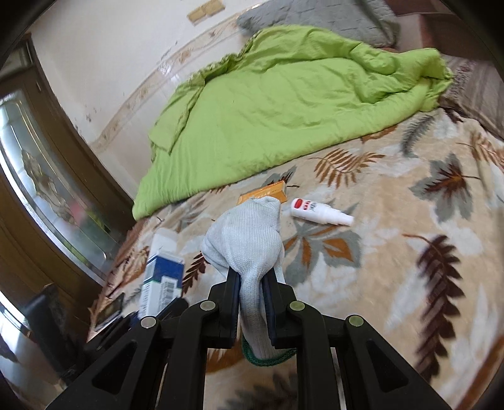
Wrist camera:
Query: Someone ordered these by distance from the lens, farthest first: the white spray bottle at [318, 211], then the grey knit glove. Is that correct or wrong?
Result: Correct.
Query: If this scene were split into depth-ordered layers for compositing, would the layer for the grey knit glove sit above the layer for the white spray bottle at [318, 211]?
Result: Yes.
